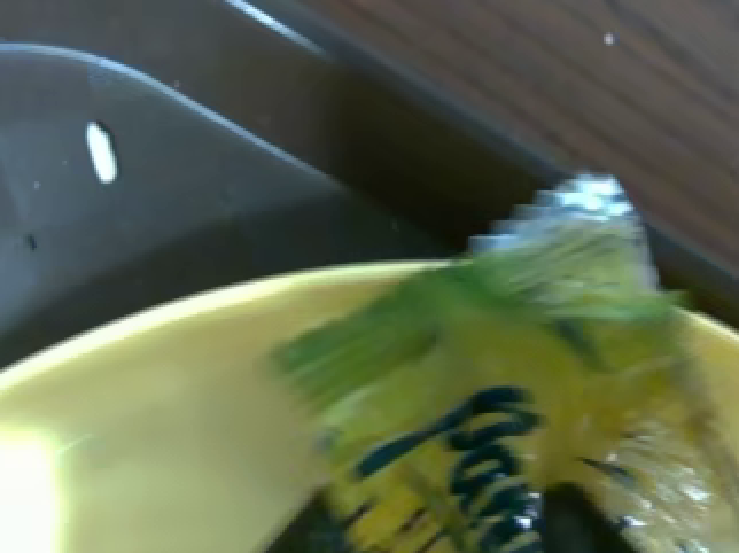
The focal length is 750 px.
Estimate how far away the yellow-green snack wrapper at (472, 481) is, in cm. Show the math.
Real span ≈ 4.5 cm
Edges: (348, 537), (690, 385)
Span in the image = √((690 - 348)² + (537 - 385)²) = 374 px
Depth = focal length · real span / span in the image = 750 · 4.5 / 374 = 9.0 cm
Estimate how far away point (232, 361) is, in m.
0.09
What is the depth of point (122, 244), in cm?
9.3
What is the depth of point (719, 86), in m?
0.12
